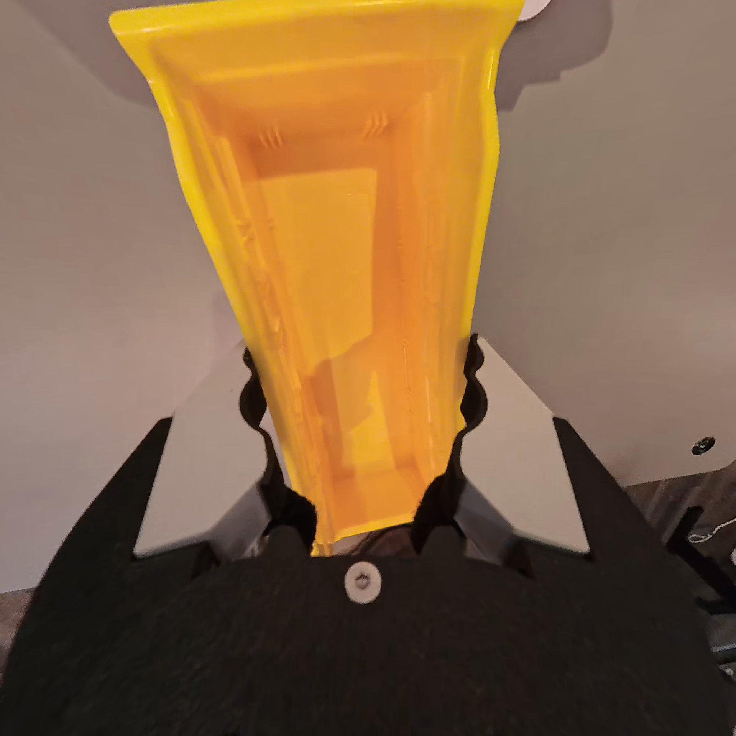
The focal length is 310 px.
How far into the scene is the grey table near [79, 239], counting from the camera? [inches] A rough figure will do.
10 inches
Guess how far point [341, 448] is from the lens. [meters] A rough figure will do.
0.27 meters
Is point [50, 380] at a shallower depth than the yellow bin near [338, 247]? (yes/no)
no
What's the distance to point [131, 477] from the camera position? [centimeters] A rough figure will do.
7 centimeters
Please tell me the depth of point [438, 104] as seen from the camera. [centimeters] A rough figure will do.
12 centimeters
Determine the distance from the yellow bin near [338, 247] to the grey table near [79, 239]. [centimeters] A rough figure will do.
22 centimeters
